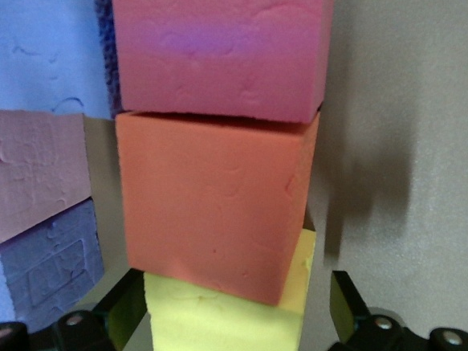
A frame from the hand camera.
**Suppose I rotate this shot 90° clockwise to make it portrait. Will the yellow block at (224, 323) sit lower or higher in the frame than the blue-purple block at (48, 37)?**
lower

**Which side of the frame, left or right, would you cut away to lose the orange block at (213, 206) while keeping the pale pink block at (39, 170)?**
right

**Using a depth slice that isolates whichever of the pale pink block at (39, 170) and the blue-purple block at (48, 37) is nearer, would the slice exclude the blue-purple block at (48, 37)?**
no

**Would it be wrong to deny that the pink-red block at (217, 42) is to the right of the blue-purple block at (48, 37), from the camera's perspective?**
yes

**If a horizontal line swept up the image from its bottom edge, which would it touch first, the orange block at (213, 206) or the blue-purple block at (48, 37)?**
the orange block

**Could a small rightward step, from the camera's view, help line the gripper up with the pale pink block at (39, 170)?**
no

